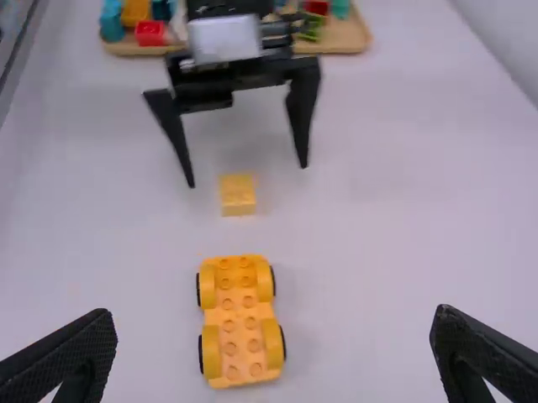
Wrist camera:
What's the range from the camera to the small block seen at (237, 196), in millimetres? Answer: About 302mm
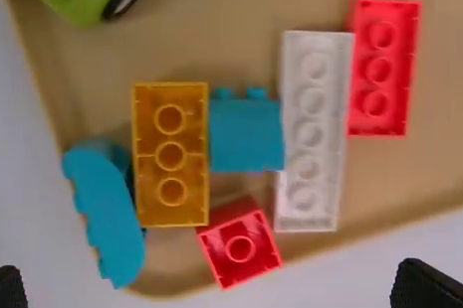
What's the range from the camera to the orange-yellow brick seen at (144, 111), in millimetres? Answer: About 169mm
